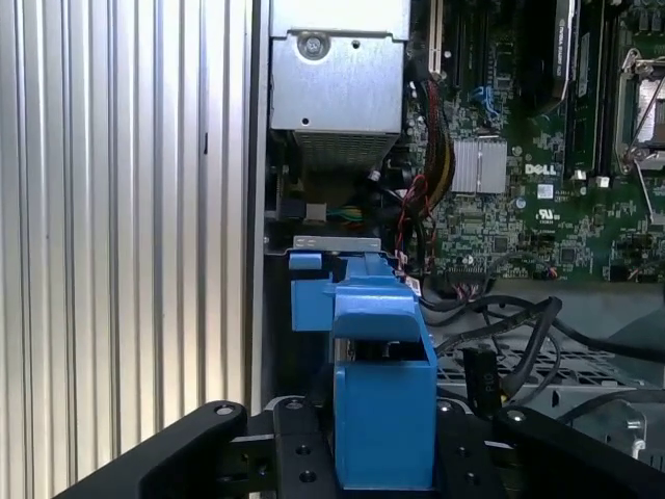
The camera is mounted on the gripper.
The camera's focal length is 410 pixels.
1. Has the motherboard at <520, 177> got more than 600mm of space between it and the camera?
Nope
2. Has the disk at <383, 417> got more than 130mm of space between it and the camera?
Nope
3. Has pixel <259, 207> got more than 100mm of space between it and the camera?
Yep
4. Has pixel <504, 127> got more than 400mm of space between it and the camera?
Nope
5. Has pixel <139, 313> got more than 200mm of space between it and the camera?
Yep
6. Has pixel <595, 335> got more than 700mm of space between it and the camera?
Nope
